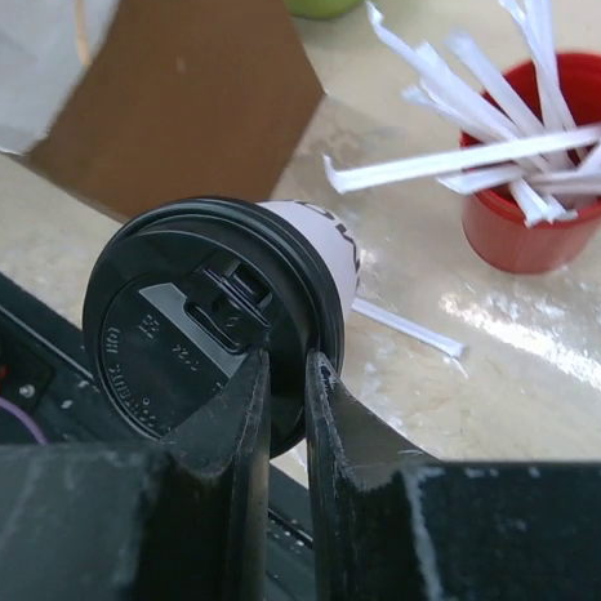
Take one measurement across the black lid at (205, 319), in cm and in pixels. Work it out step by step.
Actual span ≈ 8.2 cm
Edge pixels: (86, 301), (342, 341)
Span in the image = √((342 - 86)² + (341 - 301)²) = 259 px
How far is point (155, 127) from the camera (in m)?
0.337
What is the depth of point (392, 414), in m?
0.446
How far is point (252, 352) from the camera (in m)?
0.140
